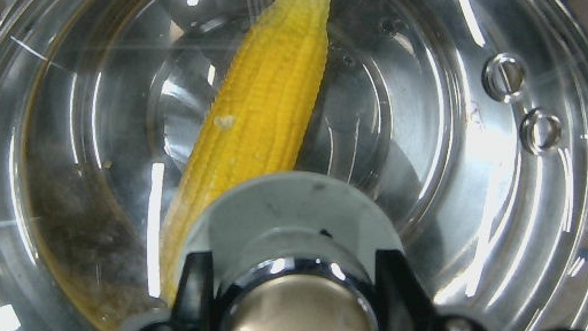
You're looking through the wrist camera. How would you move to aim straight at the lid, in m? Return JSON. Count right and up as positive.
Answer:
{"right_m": 0.087, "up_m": 0.038}
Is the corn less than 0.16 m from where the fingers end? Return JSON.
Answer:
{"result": true}
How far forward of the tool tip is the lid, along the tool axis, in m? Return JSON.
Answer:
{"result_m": 0.095}
